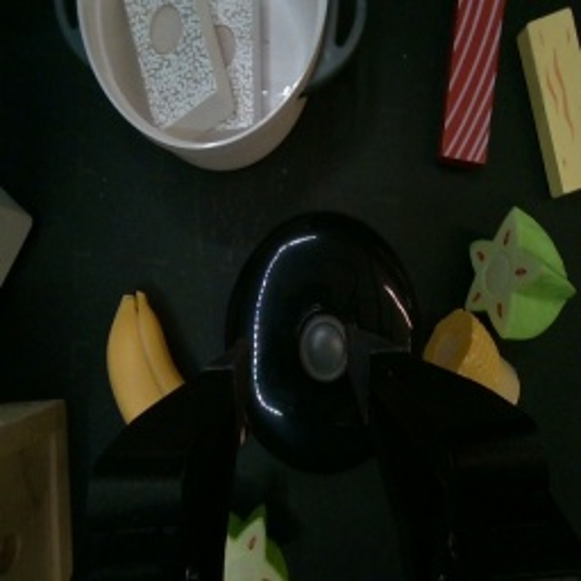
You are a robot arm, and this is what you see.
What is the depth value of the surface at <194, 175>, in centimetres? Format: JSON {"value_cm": 22.9}
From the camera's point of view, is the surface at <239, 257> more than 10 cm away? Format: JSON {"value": true}
